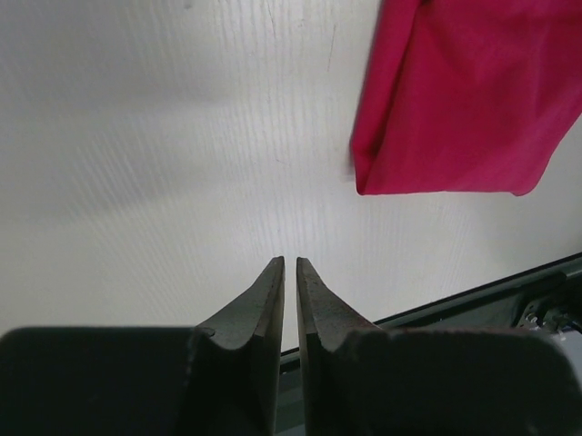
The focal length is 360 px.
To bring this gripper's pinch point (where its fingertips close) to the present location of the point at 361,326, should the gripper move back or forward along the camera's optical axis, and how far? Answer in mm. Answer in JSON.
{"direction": "back", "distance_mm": 72}

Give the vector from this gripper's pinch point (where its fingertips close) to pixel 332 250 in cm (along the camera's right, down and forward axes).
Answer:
(3.3, 0.4, 14.0)

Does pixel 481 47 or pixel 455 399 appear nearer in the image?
pixel 455 399

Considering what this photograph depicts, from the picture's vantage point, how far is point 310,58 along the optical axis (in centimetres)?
19.4

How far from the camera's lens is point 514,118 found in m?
0.212

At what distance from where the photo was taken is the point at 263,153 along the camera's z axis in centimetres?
22.0

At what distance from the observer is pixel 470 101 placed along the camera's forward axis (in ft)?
0.690

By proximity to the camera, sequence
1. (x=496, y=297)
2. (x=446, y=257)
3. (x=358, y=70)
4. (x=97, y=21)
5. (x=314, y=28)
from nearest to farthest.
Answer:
1. (x=97, y=21)
2. (x=314, y=28)
3. (x=358, y=70)
4. (x=446, y=257)
5. (x=496, y=297)

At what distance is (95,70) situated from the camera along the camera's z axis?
0.167 meters

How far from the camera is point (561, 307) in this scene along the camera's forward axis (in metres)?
0.462

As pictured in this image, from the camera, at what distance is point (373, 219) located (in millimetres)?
282

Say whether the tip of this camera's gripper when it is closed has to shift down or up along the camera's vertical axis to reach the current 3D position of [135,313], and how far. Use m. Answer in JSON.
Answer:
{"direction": "down", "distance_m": 0.051}

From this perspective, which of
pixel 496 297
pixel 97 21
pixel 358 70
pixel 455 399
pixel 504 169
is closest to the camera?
pixel 455 399

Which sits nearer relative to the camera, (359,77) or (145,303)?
(359,77)

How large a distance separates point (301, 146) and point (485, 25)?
0.119 m

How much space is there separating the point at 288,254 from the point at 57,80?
0.591 ft

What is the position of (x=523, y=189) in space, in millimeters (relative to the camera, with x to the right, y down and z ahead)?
(172, -26, 264)

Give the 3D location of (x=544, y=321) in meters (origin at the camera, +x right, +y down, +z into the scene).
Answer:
(0.330, 0.128, 0.464)

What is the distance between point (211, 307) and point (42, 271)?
0.119 meters

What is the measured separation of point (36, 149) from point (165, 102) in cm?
6.9

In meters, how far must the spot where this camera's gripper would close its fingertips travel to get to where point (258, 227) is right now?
0.107

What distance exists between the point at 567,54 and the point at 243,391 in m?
0.256

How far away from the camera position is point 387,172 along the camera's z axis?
0.227 m

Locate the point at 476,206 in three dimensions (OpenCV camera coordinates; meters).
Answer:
(0.161, -0.015, 0.311)

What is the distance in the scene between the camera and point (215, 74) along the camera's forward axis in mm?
185

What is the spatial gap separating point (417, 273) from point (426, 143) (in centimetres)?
16.5

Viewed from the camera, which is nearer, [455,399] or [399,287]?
[455,399]
